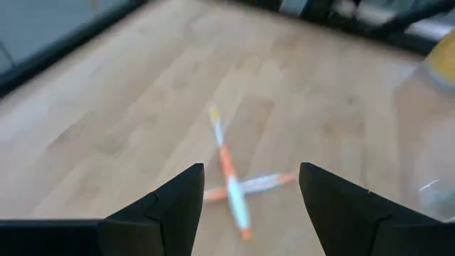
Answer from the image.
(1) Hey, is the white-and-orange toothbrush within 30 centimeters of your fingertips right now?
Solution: yes
